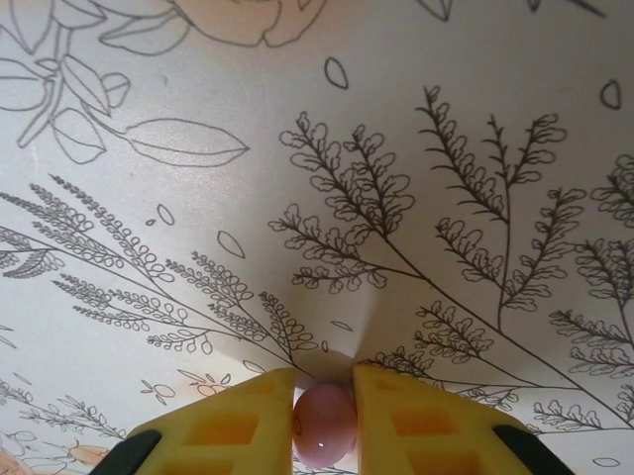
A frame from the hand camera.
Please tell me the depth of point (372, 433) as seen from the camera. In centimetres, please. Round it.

6cm

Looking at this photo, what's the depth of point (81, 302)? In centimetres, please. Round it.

9cm

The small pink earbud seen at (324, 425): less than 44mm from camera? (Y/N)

N

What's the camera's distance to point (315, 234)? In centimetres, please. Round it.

7cm

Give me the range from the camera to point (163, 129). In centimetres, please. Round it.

6cm

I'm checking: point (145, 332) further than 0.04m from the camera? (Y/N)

Y

